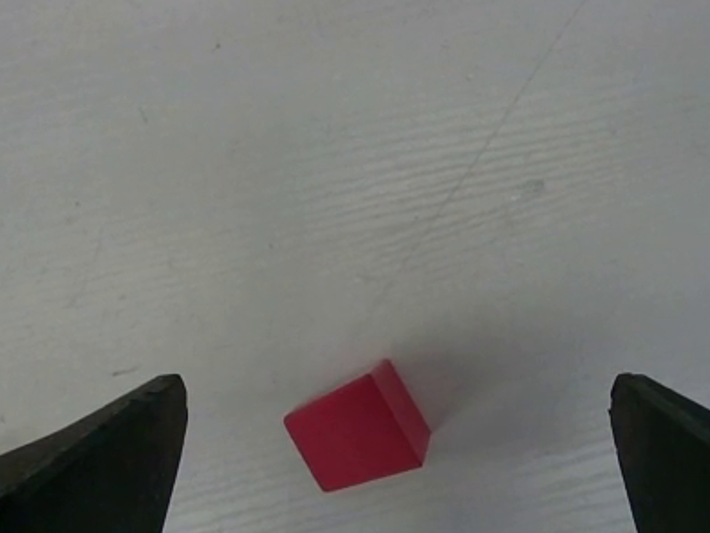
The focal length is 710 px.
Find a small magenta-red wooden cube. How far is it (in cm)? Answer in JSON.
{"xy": [364, 432], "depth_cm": 20.4}
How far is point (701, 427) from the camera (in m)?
0.109
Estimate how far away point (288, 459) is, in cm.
23.5
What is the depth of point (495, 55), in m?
0.228
